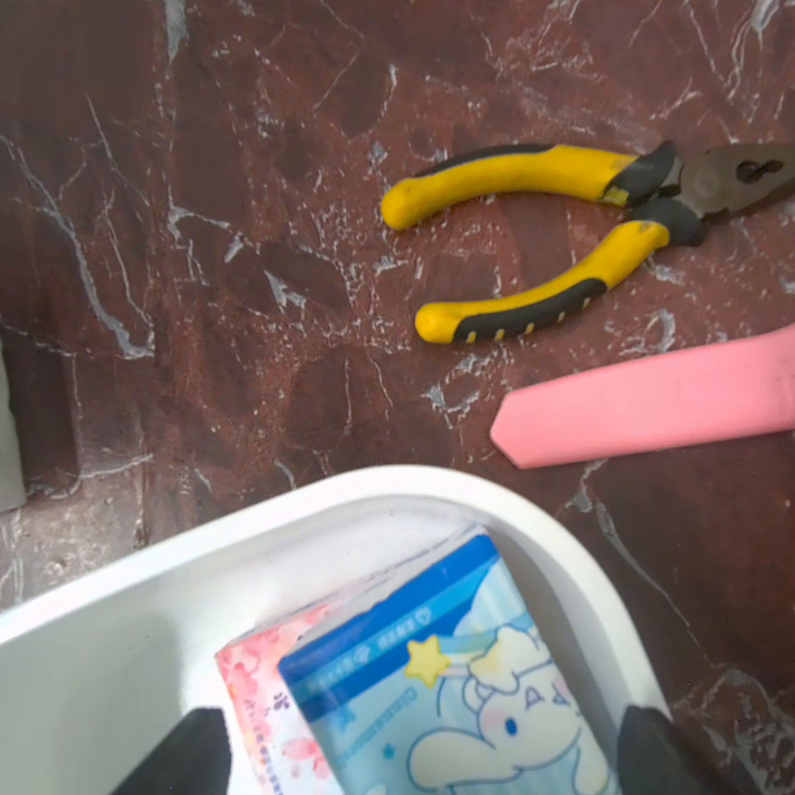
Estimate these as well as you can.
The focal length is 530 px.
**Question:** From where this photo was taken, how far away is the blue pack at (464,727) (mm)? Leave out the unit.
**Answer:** 108

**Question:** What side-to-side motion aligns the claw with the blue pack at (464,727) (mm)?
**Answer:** 8 to the right

